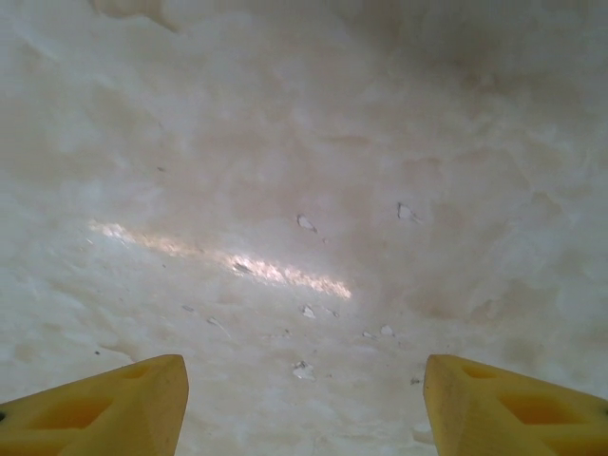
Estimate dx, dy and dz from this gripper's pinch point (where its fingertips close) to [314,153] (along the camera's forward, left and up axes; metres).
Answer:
(0.089, -0.005, 0.074)

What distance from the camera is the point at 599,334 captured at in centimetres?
21.9

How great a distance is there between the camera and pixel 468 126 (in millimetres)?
177

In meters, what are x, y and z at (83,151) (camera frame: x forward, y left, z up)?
(0.183, 0.109, 0.040)

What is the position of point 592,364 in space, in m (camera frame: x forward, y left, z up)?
(0.227, -0.177, -0.081)

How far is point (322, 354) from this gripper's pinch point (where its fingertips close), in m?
0.139

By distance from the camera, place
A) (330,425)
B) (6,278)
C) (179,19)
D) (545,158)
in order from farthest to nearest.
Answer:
(330,425) → (6,278) → (545,158) → (179,19)

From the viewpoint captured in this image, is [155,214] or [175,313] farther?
[175,313]

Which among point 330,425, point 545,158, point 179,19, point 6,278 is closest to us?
point 179,19

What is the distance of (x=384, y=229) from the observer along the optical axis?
0.196 meters

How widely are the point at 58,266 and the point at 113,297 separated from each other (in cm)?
3.4

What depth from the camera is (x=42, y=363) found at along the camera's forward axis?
0.231m

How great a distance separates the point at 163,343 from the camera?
0.735 ft

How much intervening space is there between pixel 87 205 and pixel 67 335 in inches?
3.43

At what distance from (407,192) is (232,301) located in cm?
11.3

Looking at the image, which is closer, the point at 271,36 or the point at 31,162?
the point at 271,36

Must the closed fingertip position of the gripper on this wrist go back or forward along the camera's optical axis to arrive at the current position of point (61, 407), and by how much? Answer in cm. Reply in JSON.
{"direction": "back", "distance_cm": 2.5}

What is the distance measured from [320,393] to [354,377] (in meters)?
0.025

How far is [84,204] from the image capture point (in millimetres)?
193

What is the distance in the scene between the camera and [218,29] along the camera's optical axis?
0.534 ft

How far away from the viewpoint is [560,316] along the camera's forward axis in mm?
215

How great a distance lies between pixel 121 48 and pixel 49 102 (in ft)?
0.145

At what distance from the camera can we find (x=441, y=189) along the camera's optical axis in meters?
0.188

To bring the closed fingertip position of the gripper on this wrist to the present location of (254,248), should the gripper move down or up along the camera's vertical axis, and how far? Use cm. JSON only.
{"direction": "up", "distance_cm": 2.7}

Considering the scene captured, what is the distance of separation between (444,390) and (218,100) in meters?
0.151

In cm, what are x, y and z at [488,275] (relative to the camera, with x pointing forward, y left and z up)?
(20.6, -10.2, -2.4)

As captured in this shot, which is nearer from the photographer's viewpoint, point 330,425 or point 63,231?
point 63,231
